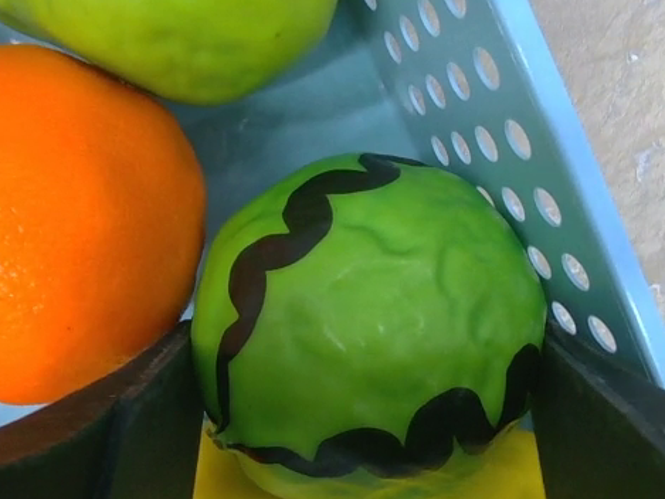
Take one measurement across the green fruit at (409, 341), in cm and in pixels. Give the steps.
Physical size ≈ 6.9 cm
Opposite edges: (196, 303), (538, 364)
Size in pixels = sqrt((538 - 196)^2 + (364 - 303)^2) = 347 px
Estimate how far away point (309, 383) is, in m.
0.105
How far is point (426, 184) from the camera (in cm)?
12.6
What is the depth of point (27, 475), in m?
0.065
